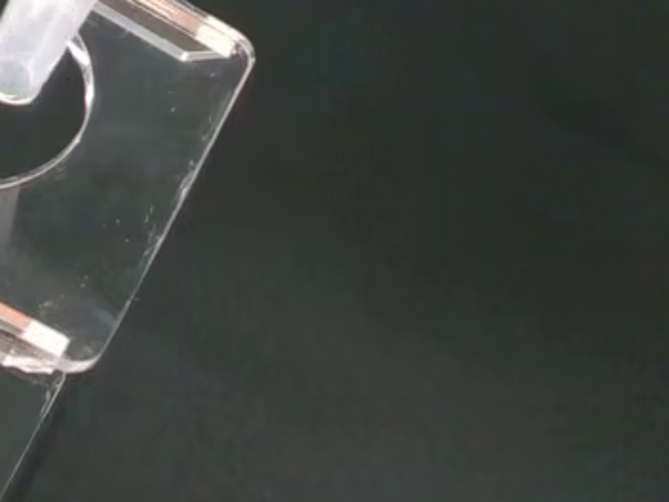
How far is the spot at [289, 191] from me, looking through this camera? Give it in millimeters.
It's roughly 436 millimeters from the lens.

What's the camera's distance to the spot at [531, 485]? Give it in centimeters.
Close to 42.1 centimeters.

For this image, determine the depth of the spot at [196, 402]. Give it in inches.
15.0 inches.

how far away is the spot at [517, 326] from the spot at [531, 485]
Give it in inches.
approx 2.5 inches

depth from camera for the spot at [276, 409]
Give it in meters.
Its depth is about 0.392 meters.

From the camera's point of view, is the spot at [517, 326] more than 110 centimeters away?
nope

